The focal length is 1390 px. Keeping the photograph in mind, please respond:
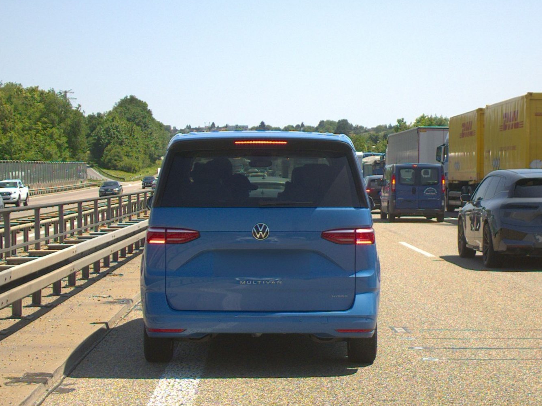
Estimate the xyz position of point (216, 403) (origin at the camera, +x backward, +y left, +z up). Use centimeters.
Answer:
(-937, 37, -135)

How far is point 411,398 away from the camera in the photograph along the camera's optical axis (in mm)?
9581

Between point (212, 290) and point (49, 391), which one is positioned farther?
point (212, 290)

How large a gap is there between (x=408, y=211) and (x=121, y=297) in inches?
1154

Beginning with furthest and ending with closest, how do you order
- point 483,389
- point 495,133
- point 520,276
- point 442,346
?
1. point 495,133
2. point 520,276
3. point 442,346
4. point 483,389

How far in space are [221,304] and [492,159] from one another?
41299 millimetres

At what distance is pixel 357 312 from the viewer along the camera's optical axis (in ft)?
34.1

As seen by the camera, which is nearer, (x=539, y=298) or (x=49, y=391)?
(x=49, y=391)

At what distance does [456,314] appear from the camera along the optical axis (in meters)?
15.6

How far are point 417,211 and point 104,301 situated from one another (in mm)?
30110

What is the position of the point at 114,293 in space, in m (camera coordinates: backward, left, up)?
(-17.27, 1.95, -1.11)

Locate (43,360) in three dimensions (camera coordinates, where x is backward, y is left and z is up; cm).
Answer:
(-1096, 180, -124)

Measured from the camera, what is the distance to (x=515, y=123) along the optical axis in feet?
150

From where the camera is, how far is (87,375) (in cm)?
1067

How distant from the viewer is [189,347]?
1133 cm

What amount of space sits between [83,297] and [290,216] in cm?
675

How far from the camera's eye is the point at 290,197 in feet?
34.7

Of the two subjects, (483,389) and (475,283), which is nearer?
(483,389)

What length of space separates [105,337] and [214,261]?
103 inches

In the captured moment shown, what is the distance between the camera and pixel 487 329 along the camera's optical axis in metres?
14.2

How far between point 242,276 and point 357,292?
2.88 feet

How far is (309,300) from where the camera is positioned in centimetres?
1035

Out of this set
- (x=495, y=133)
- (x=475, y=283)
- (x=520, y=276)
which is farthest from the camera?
(x=495, y=133)
